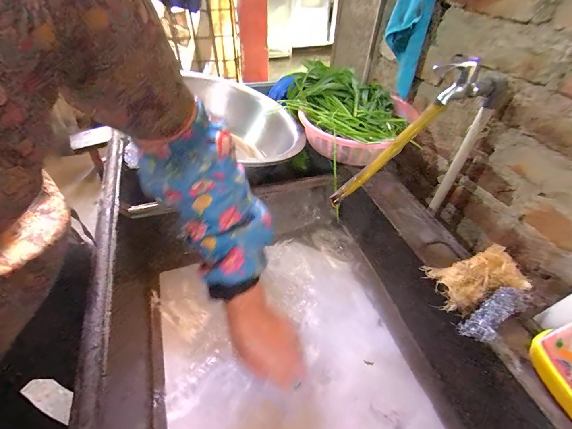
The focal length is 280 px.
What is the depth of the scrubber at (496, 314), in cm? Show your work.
Endpoints: (469, 337), (523, 290)
Physical size ≈ 9.3 cm
Apparent size = √((523 - 469)² + (337 - 290)²) = 72 px
Distance from the camera = focal length · physical size / apparent size = 280 · 9.3 / 72 = 36.2 cm
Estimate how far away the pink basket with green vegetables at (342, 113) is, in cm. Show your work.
Endpoints: (304, 63), (389, 146)
Physical size ≈ 27.9 cm
Apparent size = √((389 - 304)² + (146 - 63)²) = 119 px
Distance from the camera = focal length · physical size / apparent size = 280 · 27.9 / 119 = 65.6 cm
